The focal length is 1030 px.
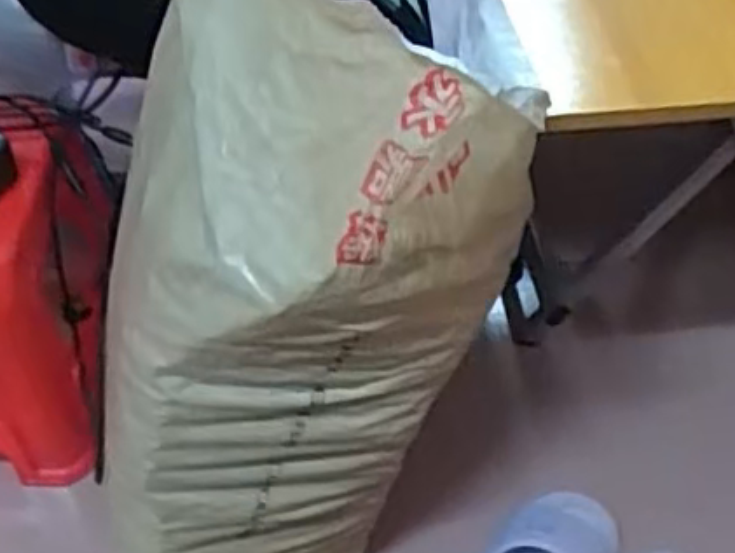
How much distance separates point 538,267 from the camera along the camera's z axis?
118.8 centimetres

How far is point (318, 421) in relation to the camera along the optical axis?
28.97 inches

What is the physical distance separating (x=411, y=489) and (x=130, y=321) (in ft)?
1.77

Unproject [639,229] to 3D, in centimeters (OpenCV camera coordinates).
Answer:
(30.3, -5.2, 113.2)

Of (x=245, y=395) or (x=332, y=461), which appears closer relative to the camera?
(x=245, y=395)

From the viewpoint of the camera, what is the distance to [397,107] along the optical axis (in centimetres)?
52.8

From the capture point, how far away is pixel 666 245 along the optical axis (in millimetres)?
1157

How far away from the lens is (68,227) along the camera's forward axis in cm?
96.4

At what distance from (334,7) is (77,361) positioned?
1.809 ft

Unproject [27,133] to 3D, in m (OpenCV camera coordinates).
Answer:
(-0.302, -0.128, 0.923)

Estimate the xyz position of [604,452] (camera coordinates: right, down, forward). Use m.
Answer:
(0.259, 0.191, 1.126)

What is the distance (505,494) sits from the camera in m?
1.15

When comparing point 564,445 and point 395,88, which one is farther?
point 564,445

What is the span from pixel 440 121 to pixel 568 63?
0.839 ft

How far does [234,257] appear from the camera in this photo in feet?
1.98

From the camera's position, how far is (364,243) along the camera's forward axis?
22.40 inches

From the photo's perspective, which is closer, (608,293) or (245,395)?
(245,395)

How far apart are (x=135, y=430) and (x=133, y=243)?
0.443 feet

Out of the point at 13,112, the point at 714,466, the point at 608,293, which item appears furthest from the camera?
the point at 608,293

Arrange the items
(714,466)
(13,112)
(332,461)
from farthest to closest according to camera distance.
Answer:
(714,466), (13,112), (332,461)

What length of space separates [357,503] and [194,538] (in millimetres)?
135

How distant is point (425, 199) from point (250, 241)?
0.11m

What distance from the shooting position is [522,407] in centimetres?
116.4
